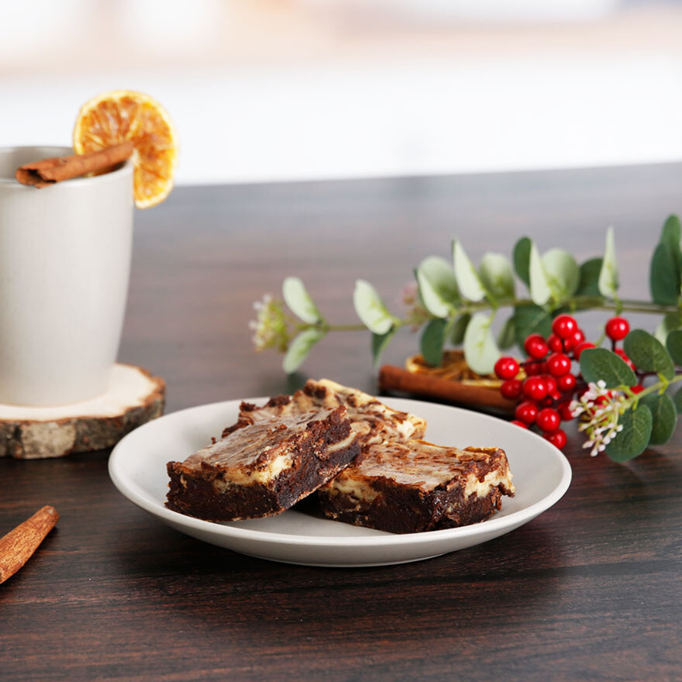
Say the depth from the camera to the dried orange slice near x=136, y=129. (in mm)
727 millimeters

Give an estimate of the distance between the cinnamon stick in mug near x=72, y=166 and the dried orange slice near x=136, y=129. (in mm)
62 millimeters

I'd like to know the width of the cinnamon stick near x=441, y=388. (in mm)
10 millimeters

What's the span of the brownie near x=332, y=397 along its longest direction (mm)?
79 millimeters

